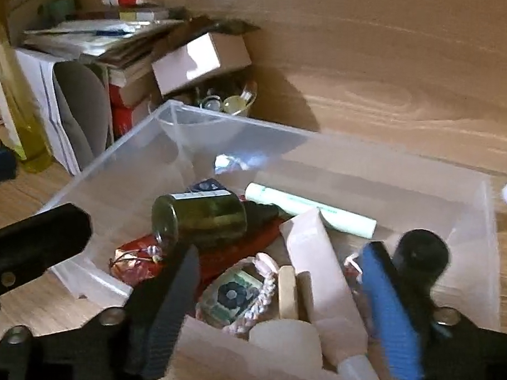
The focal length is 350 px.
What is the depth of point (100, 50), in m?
0.250
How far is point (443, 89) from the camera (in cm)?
29.6
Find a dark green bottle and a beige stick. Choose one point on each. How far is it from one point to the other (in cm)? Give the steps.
Dark green bottle: at (200, 221), depth ~ 20.6 cm
Beige stick: at (285, 299), depth ~ 19.2 cm
Gap across the image ~ 6.9 cm
Depth gap = 20.6 - 19.2 = 1.4 cm
Total distance = sqrt(gap across the image**2 + depth gap**2) = sqrt(6.9**2 + 1.4**2) = 7.0 cm
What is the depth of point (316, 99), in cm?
35.5
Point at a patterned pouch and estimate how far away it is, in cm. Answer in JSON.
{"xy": [232, 296], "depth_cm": 20.3}
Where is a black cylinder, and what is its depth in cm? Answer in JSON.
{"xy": [422, 253], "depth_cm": 13.7}
